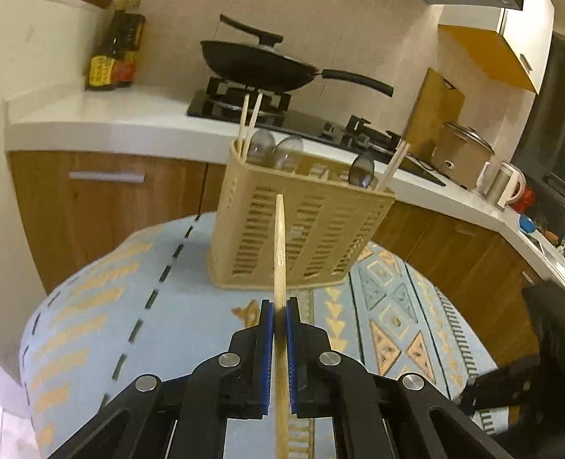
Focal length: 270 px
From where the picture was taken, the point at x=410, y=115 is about 110 cm away.
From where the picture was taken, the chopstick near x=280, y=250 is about 15 cm away.
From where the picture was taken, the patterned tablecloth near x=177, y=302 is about 25 cm away.
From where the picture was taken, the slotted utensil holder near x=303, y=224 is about 26 cm away.
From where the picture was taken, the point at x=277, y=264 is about 15 cm away.
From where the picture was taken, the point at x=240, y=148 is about 26 cm away.
